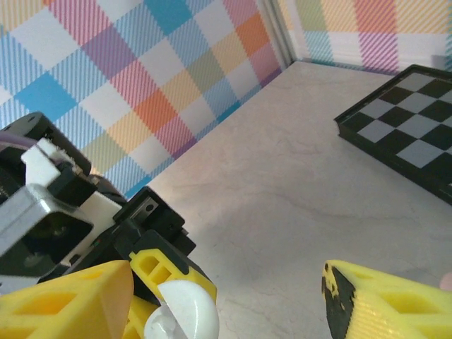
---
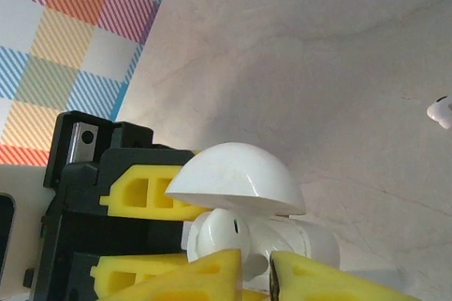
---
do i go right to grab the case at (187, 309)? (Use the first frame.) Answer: No
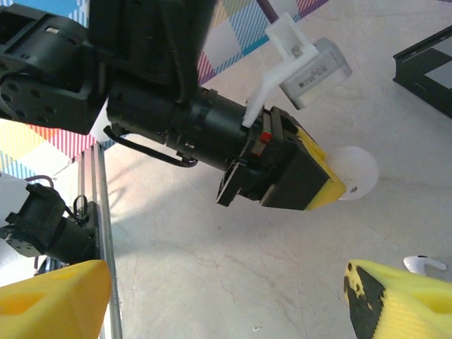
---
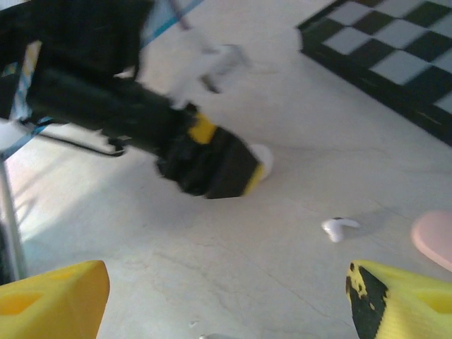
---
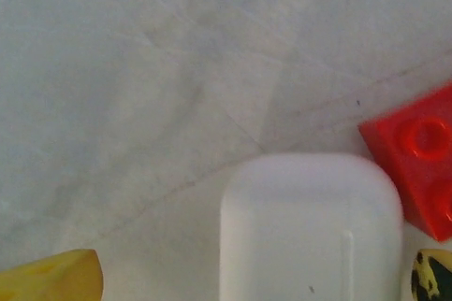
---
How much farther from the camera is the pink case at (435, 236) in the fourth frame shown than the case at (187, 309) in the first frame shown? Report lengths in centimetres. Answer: 9.9 cm
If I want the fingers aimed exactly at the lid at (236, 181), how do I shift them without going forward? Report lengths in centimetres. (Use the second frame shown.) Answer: 0.5 cm left / 1.9 cm up
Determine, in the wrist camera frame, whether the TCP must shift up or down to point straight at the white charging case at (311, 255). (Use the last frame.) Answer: Up
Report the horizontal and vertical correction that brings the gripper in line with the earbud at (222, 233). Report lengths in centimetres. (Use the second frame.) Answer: 0.9 cm left / 0.3 cm up
